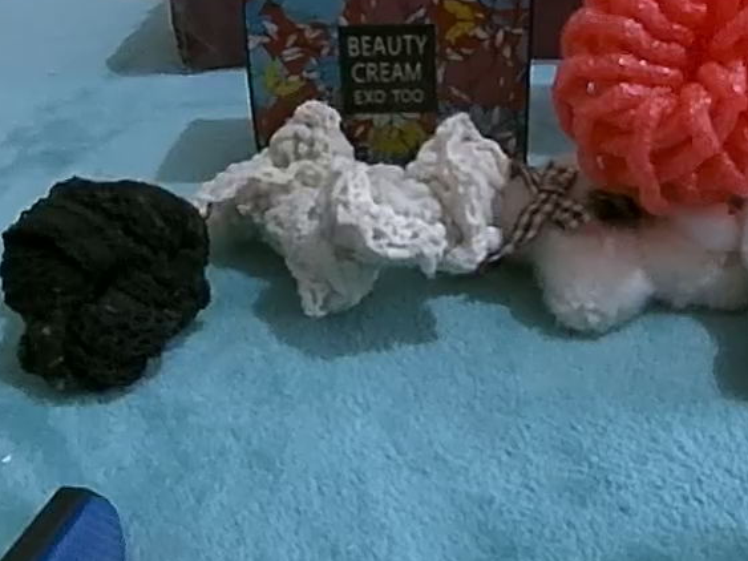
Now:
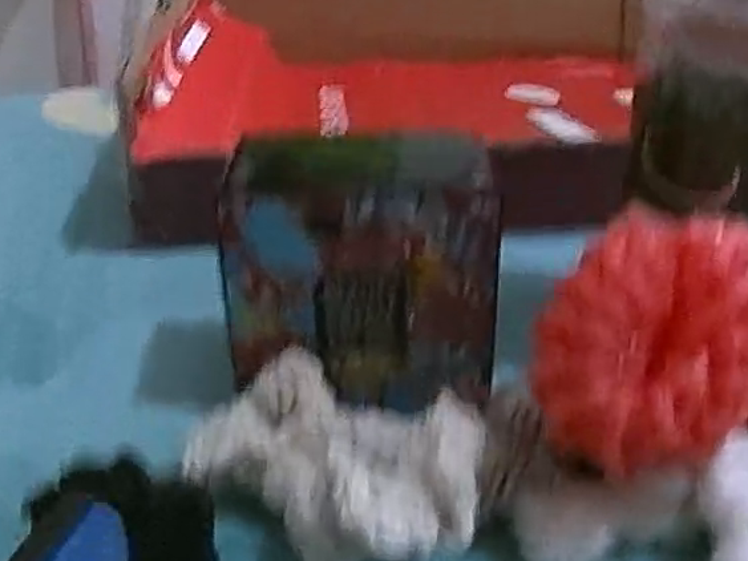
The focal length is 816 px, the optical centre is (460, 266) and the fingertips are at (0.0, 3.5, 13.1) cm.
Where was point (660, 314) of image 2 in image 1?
[692, 17]
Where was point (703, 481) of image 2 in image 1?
out of view
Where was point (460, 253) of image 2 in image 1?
[490, 1]
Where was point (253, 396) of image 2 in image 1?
[269, 148]
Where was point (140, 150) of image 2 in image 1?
out of view
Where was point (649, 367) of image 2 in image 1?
[681, 75]
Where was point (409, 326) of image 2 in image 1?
[438, 83]
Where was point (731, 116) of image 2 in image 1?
out of view
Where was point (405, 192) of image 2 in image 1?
out of view
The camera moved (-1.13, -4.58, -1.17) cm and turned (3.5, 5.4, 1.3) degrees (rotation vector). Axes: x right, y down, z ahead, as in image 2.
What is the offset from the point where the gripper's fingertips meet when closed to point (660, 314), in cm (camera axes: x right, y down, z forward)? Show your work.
In image 1: (692, 17)
Lens distortion: large, but it mostly cancels out here
Corrected for the turn = (692, 17) rotated by (-3.5, -5.4, -1.3) degrees = (603, 71)
Shift in y = 71 - 314 = -243 px
Pixels from centre = 71 - 266 = -195 px
Depth = (focal length * move down - pixels from centre * move ahead) / shift = (816 * (-4.58) - (-195) * (-1.17)) / (-243) = (-3737.28 - 228.15) / (-243) = -3965.43 / (-243) = 16.3 cm
Right of the camera = (x - centre x) * depth / focal length = (660 - 460) * 16.3 / 816 = 4.0 cm
Down from the camera = (y - centre y) * depth / focal length = (314 - 266) * 16.3 / 816 = 1.0 cm
From the fingertips = (right, down, depth) - fingertips = (4.0, 1.0, 16.3) - (0.0, 3.5, 13.1) = (4.0, -2.5, 3.2) cm
Between the fingers? no
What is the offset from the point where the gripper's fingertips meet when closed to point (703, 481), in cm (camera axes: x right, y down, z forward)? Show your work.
In image 1: out of view, so can't triangulate
Estimated depth ≈ 16.6 cm
Right of the camera ≈ 5.2 cm
Down from the camera ≈ 4.6 cm
From the fingertips = (right, down, depth) - fingertips = (5.2, 4.6, 16.6) - (0.0, 3.5, 13.1) = (5.2, 1.1, 3.5) cm
Between the fingers? no
